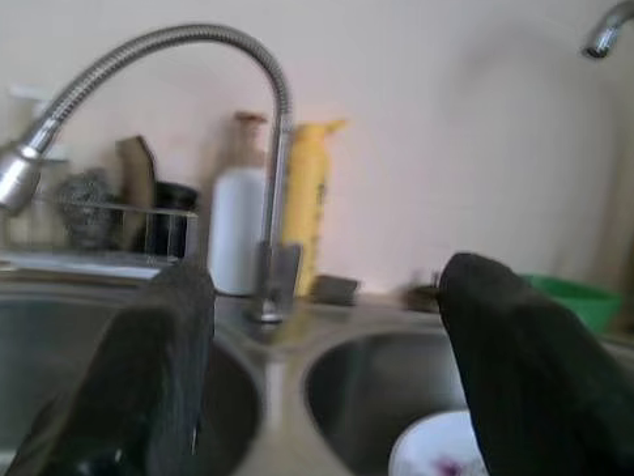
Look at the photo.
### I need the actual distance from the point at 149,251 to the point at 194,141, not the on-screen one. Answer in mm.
132

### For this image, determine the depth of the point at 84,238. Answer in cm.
51.0

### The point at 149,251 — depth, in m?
0.517

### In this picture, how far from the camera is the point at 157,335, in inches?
2.6

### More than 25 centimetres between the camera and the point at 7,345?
yes

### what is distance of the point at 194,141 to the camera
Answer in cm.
56.7

